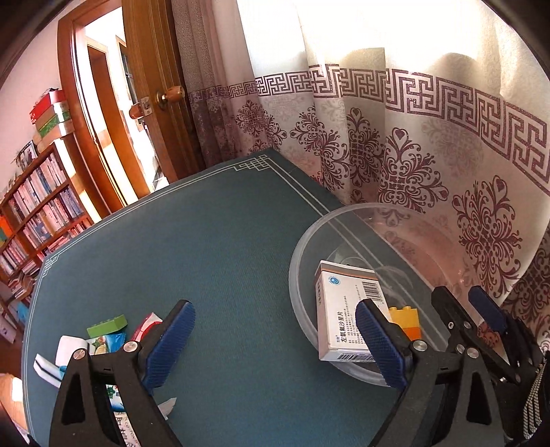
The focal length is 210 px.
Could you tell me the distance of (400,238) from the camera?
0.26m

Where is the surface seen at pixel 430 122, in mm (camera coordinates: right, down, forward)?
(169, -131, 159)

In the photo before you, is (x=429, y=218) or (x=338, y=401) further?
(x=429, y=218)

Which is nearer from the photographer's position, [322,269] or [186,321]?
[186,321]

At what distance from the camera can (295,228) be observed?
0.30 metres

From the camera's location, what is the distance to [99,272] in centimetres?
28.8

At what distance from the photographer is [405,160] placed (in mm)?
204

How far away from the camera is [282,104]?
1.256 ft

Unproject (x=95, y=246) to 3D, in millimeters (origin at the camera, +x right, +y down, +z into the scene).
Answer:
(-404, 9, 343)

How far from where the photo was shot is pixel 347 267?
205 millimetres

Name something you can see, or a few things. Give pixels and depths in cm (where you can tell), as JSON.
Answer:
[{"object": "curtain", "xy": [378, 144], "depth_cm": 27.9}, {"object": "tabletop", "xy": [206, 258], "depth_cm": 28.2}, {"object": "doorway", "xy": [106, 112]}]

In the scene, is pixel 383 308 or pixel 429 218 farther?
pixel 429 218

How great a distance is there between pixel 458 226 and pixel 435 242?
0.04 meters

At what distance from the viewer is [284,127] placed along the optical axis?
0.42m

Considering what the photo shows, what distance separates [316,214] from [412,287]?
0.573 ft

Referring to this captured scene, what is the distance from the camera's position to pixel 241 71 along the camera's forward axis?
0.52 metres

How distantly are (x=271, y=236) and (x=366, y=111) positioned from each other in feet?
0.80

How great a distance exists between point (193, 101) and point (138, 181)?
1855mm
